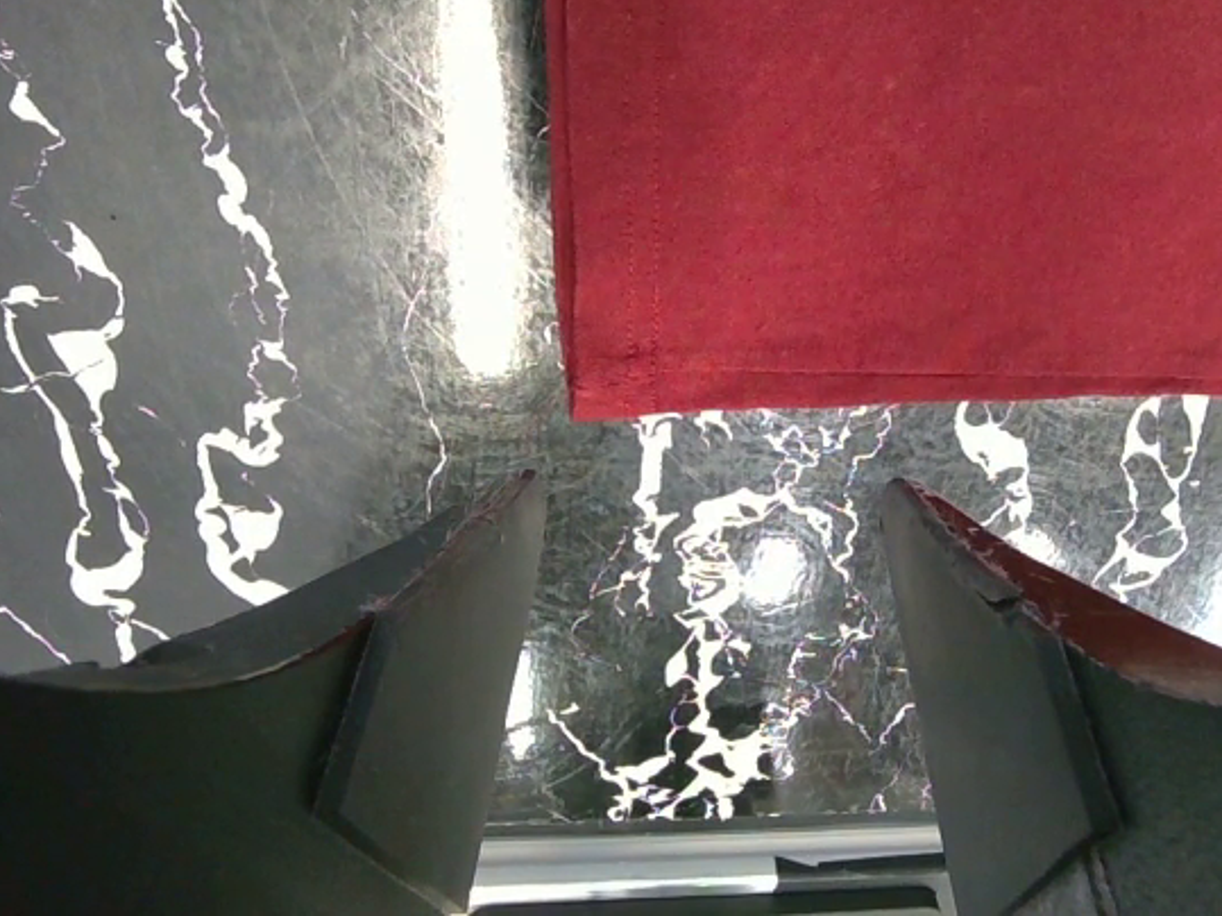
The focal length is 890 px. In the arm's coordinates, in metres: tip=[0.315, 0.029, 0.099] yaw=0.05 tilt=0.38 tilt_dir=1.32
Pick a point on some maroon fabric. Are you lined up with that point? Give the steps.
Maroon fabric: pixel (937, 112)
Spot straight below the gripper: (675, 294)
Error right in the image ≈ 0.062 m
Error up in the image ≈ 0.044 m
Image right, in the arm's axes = (cos(yaw), sin(yaw)) = (cos(0.05), sin(0.05)) = (0.999, 0.050)
Image up, in the arm's axes = (-sin(yaw), cos(yaw)) = (-0.050, 0.999)
Move = error right × image right + error up × image up = 0.062 × (0.999, 0.050) + 0.044 × (-0.050, 0.999) = (0.060, 0.047) m
Target = tip + move = (0.315, 0.029) + (0.060, 0.047) = (0.375, 0.076) m
Distance to move = √(0.060² + 0.047²) = 0.076 m
Lined up (within 0.02 m)? 0.076 ≥ 0.02, so no
